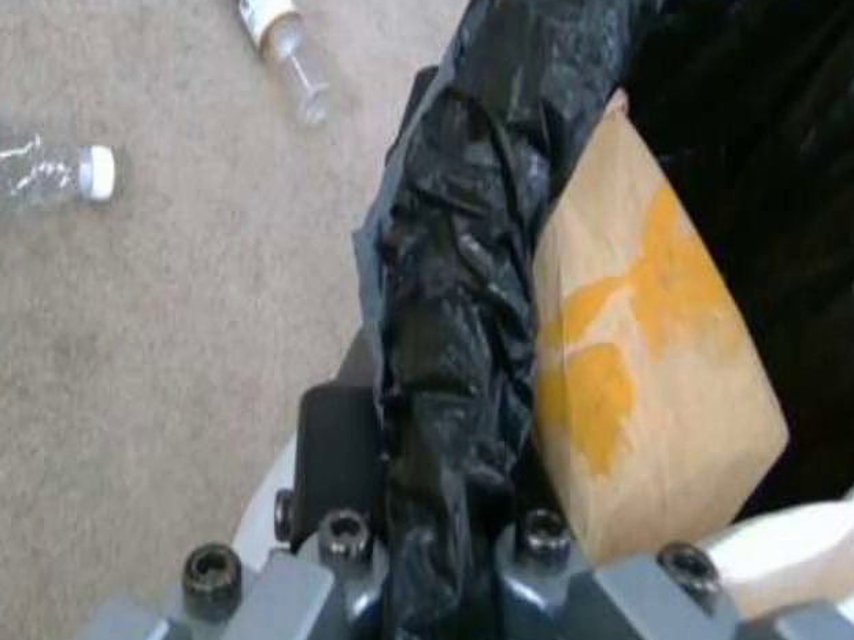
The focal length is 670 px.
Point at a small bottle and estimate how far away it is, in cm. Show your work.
Position in the image: (269, 14)
Endpoints: (256, 46), (302, 23)
Size in the image = sqrt((302 - 256)^2 + (46 - 23)^2) = 51 px
True size ≈ 5.5 cm
Distance from the camera = focal length * true size / size in the image = 670 * 5.5 / 51 = 72.3 cm
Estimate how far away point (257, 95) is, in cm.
71.2
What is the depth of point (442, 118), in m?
0.114
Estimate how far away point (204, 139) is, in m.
0.655
